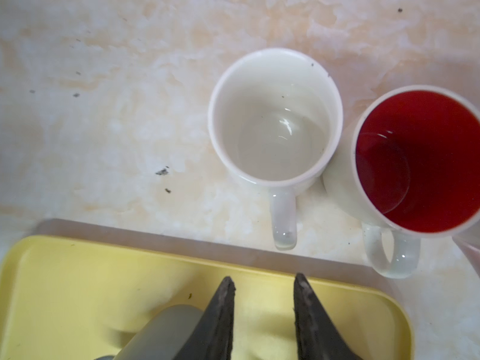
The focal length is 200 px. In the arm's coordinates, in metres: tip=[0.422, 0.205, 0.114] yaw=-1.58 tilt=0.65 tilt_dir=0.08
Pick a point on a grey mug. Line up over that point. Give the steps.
Grey mug: pixel (163, 334)
Going straight down, the gripper lands at: (271, 250)
Gap right in the picture ≈ -0.081 m
Gap up in the picture ≈ -0.053 m
Picture right, in the arm's axes = (cos(yaw), sin(yaw)) = (cos(-1.58), sin(-1.58)) = (-0.009, -1.000)
Picture up, in the arm's axes = (-sin(yaw), cos(yaw)) = (1.000, -0.009)
Move = gap right × picture right + gap up × picture up = -0.081 × (-0.009, -1.000) + (-0.053) × (1.000, -0.009) = (-0.052, 0.081) m
New position = tip + move = (0.422, 0.205) + (-0.052, 0.081) = (0.370, 0.286) m
Distance to move = √((-0.052)² + 0.081²) = 0.096 m
Lined up before the move (within 0.02 m)? 0.096 ≥ 0.02, so no
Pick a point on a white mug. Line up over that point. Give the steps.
White mug: pixel (272, 124)
Going straight down, the gripper lands at: (271, 250)
Gap right in the picture ≈ 0.002 m
Gap up in the picture ≈ 0.116 m
Picture right, in the arm's axes = (cos(yaw), sin(yaw)) = (cos(-1.58), sin(-1.58)) = (-0.009, -1.000)
Picture up, in the arm's axes = (-sin(yaw), cos(yaw)) = (1.000, -0.009)
Move = gap right × picture right + gap up × picture up = 0.002 × (-0.009, -1.000) + 0.116 × (1.000, -0.009) = (0.116, -0.003) m
New position = tip + move = (0.422, 0.205) + (0.116, -0.003) = (0.538, 0.202) m
Distance to move = √(0.116² + (-0.003)²) = 0.116 m
Lined up before the move (within 0.02 m)? 0.116 ≥ 0.02, so no
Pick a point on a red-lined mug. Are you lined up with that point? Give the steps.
Red-lined mug: pixel (419, 161)
Going straight down, the gripper lands at: (271, 250)
Gap right in the picture ≈ 0.128 m
Gap up in the picture ≈ 0.074 m
Picture right, in the arm's axes = (cos(yaw), sin(yaw)) = (cos(-1.58), sin(-1.58)) = (-0.009, -1.000)
Picture up, in the arm's axes = (-sin(yaw), cos(yaw)) = (1.000, -0.009)
Move = gap right × picture right + gap up × picture up = 0.128 × (-0.009, -1.000) + 0.074 × (1.000, -0.009) = (0.073, -0.129) m
New position = tip + move = (0.422, 0.205) + (0.073, -0.129) = (0.495, 0.076) m
Distance to move = √(0.073² + (-0.129)²) = 0.148 m
Lined up (within 0.02 m)? 0.148 ≥ 0.02, so no
